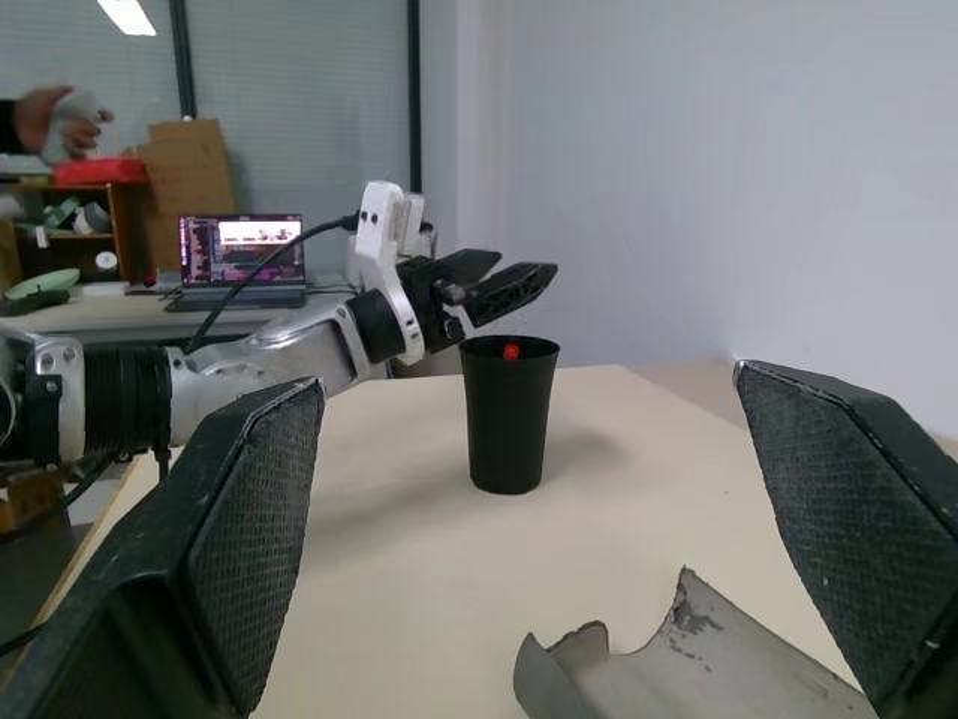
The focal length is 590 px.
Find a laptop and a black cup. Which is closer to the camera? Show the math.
Laptop: at (214, 262), depth ≈ 153.2 cm
Black cup: at (506, 423), depth ≈ 45.1 cm
Comparison: 45.1 < 153.2
Answer: black cup
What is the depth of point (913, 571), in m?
0.062
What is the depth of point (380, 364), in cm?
40.4
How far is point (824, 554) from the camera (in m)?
0.077
